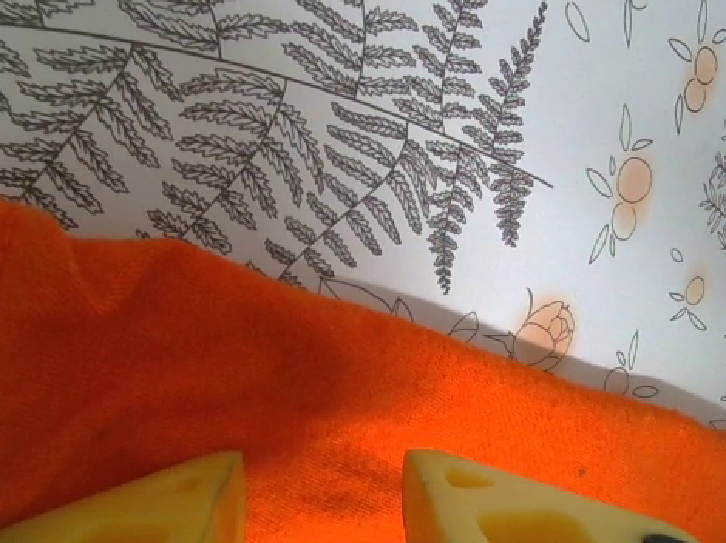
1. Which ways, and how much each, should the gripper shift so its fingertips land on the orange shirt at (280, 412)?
0.7 cm left, then 0.7 cm up, then 0.6 cm forward
